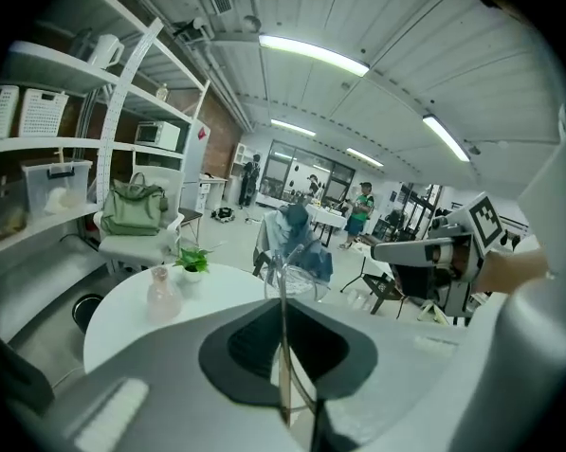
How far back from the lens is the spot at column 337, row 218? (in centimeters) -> 254 centimeters
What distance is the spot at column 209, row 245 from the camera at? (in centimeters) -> 166 centimeters
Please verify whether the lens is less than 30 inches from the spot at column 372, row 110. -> no
